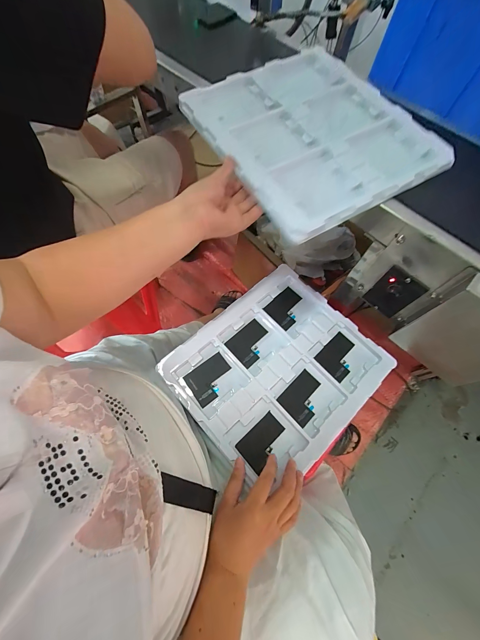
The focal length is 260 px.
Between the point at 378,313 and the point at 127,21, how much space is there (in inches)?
43.17

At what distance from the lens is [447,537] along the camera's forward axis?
2.705 feet

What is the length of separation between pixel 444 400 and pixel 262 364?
0.954 m

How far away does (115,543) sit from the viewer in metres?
0.170

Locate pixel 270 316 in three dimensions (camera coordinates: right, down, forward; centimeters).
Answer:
(5.9, -0.8, 49.8)

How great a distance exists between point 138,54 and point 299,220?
0.365 metres

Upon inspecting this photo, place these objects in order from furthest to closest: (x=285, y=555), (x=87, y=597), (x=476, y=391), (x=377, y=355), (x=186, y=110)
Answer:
1. (x=476, y=391)
2. (x=377, y=355)
3. (x=186, y=110)
4. (x=285, y=555)
5. (x=87, y=597)

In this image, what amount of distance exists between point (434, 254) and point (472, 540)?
94.0 centimetres

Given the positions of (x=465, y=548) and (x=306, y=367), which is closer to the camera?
(x=306, y=367)

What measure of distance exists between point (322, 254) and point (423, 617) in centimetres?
109.0

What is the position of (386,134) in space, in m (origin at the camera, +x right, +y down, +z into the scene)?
(0.215, -0.271, 0.385)

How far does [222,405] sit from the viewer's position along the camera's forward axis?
1.401ft

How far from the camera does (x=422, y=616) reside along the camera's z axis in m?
0.748

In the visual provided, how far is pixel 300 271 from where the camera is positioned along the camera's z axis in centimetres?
85.7

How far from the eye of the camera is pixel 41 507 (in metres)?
0.152

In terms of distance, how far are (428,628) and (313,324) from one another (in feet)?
3.186

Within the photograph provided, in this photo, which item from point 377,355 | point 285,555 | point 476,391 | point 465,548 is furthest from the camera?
point 476,391

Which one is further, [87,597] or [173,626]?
[173,626]

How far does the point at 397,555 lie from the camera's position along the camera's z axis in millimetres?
814

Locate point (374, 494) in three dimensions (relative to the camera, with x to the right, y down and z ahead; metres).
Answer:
(0.452, 0.584, 0.882)

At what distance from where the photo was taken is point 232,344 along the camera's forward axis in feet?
1.543

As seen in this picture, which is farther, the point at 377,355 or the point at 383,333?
the point at 383,333

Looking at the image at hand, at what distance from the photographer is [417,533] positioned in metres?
0.834
